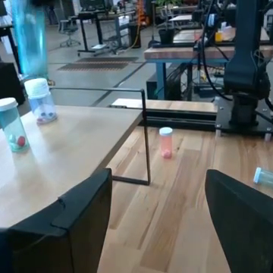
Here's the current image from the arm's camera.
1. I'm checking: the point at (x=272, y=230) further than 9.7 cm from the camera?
no
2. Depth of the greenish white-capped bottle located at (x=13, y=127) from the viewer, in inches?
It's 11.5 in away.
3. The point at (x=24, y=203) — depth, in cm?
I'd estimate 22.1 cm.
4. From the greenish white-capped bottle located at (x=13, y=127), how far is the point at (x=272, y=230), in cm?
They're about 29.6 cm apart.
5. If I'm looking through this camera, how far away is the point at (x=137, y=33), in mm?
About 5193 mm from the camera.
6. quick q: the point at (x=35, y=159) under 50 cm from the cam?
yes
